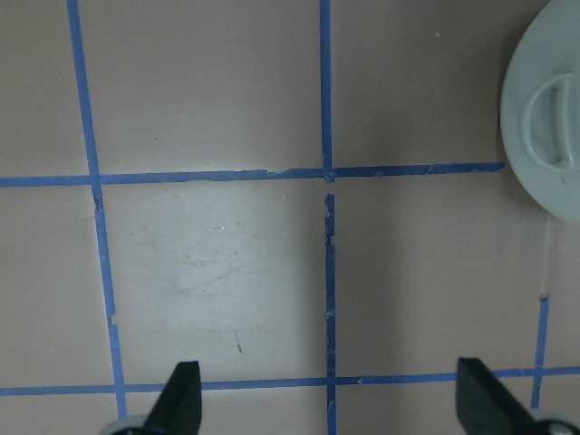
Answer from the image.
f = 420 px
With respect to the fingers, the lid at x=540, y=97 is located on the right.
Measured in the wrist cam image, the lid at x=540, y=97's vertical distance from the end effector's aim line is 13 cm up.
